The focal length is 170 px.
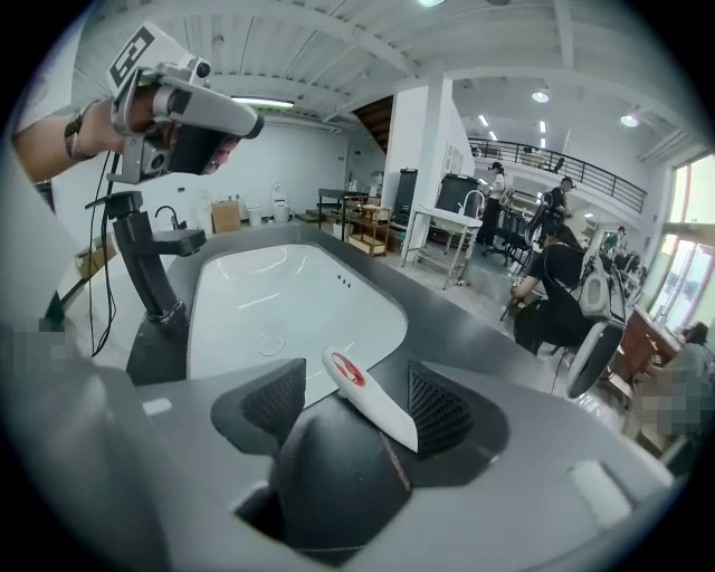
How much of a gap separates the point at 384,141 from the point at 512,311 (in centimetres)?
432.0

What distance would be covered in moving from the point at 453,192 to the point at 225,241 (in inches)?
101.50

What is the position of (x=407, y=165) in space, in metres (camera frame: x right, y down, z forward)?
(0.867, -2.058, 2.632)

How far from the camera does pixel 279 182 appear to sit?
13.086 feet

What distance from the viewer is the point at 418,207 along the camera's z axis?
1885 millimetres

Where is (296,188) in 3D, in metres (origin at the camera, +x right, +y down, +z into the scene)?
(-1.763, -2.646, 4.327)

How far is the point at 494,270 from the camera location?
1790 mm

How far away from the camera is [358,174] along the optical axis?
504.2 cm

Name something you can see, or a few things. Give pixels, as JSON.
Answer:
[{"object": "black faucet", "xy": [146, 268]}]

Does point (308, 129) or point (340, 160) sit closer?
point (308, 129)

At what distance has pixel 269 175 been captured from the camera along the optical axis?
3749 millimetres

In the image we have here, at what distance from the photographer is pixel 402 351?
199mm

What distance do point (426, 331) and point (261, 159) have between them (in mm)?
5186

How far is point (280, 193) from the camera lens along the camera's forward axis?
399.8 cm

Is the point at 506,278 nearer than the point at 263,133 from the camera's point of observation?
Yes

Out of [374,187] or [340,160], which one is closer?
[374,187]

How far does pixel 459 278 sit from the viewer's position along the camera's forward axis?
2003 millimetres

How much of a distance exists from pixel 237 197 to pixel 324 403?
503.8cm
